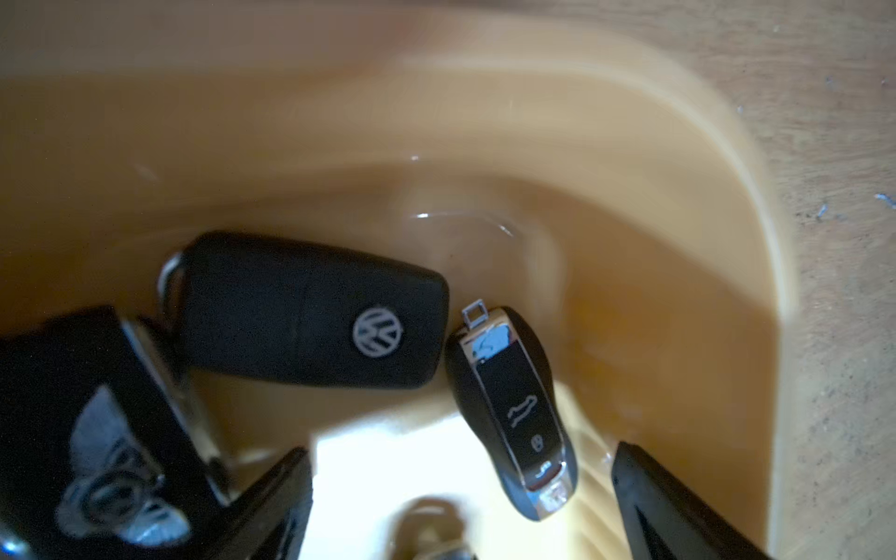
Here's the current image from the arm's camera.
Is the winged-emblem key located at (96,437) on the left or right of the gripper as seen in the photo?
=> Hmm, left.
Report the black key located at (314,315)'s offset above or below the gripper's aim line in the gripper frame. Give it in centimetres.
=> The gripper should go 4.5 cm up.
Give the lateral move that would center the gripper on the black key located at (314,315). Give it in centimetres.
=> 3.7 cm to the left, approximately.
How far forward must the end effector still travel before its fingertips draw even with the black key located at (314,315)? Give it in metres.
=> 0.006 m along the approach axis.
